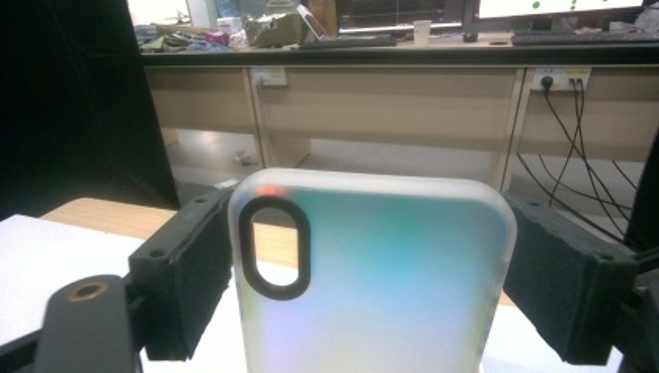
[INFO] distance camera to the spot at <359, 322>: 0.09 m
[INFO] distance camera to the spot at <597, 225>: 1.50 m
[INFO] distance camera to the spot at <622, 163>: 1.47 m
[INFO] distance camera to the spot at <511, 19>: 1.52 m
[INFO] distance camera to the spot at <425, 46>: 1.37 m
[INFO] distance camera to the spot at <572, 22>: 1.48 m
